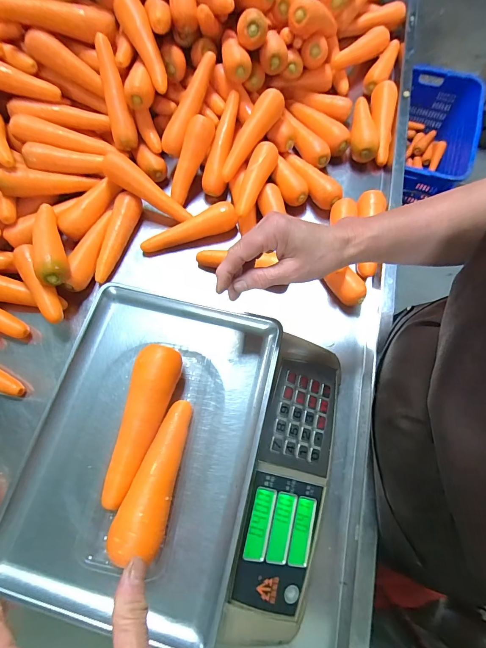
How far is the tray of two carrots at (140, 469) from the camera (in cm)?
34.1
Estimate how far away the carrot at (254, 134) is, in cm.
56.9
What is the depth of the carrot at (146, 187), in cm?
56.2
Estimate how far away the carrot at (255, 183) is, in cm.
55.6
